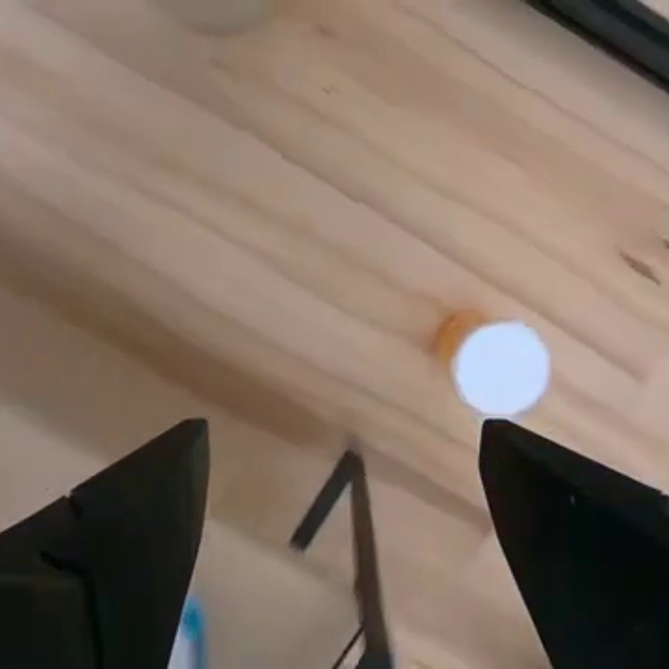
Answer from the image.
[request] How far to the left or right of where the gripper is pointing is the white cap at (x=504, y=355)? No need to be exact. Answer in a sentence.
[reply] To line the gripper up with the white cap at (x=504, y=355), it needs to move 0.09 meters to the right.
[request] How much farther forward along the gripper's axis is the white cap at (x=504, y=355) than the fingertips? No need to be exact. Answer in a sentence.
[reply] Moving straight along its axis, the tool tip reaches the level of the white cap at (x=504, y=355) after 0.16 meters.
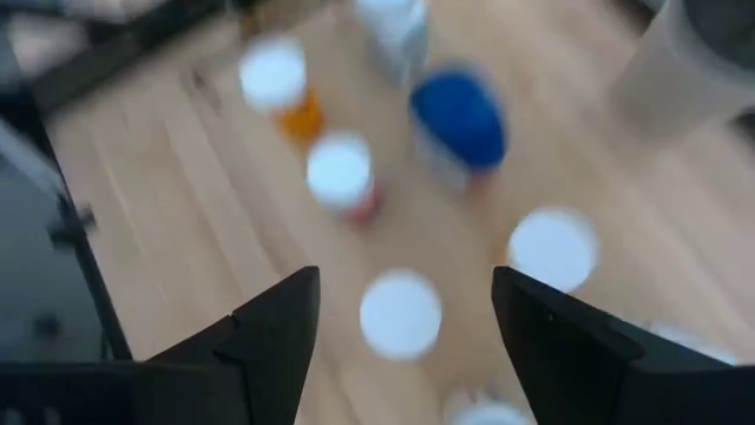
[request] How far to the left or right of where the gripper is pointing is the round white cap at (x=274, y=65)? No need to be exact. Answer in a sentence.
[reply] To line the gripper up with the round white cap at (x=274, y=65), it needs to move 0.08 meters to the left.
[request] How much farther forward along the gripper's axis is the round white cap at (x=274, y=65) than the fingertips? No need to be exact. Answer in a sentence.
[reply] Moving straight along its axis, the tool tip reaches the level of the round white cap at (x=274, y=65) after 0.18 meters.
